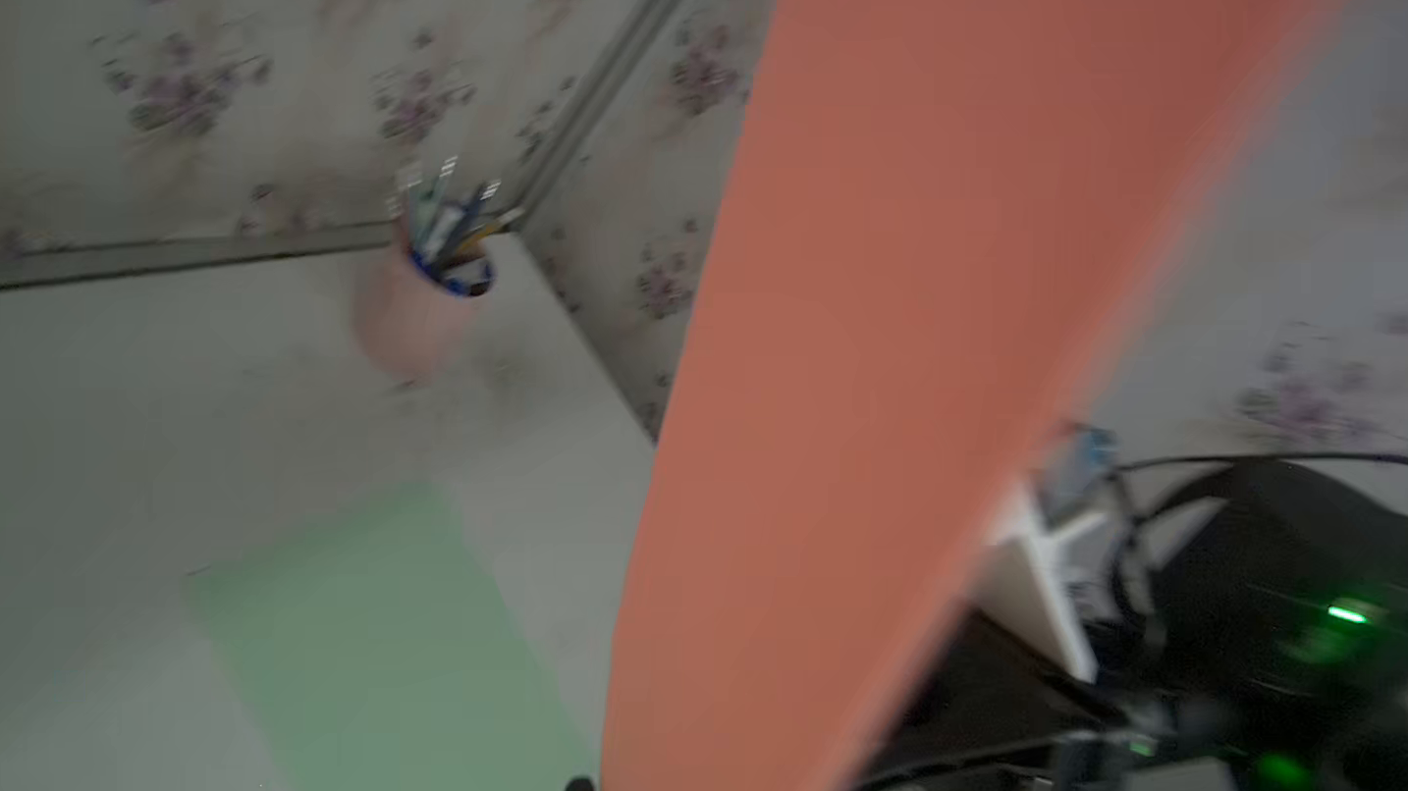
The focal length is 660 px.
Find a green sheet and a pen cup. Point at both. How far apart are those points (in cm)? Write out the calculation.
Green sheet: pixel (394, 685), depth ≈ 49.8 cm
Pen cup: pixel (413, 317), depth ≈ 59.0 cm
Gap across the image ≈ 27.5 cm
Depth gap = 59.0 - 49.8 = 9.2 cm
Straight-line distance = √(gap across the image² + depth gap²) = √(27.5² + 9.2²) = 29.0 cm
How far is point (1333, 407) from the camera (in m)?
0.517
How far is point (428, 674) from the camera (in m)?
0.517
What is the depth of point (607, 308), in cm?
89.3
